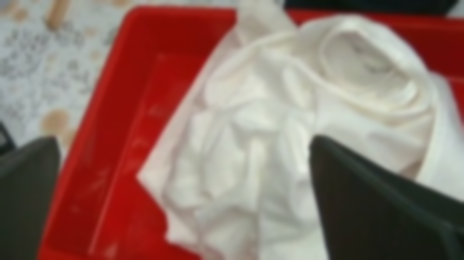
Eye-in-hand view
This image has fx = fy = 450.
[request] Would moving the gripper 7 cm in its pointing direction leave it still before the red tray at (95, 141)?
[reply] Yep
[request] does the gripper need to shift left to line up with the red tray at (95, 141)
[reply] Yep
